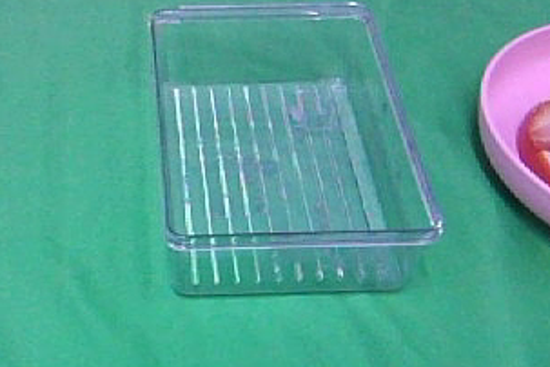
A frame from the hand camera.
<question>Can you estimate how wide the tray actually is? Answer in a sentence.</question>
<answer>It's about 5.5 inches across.</answer>
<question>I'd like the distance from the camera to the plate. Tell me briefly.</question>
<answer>Roughly 19.2 inches.</answer>
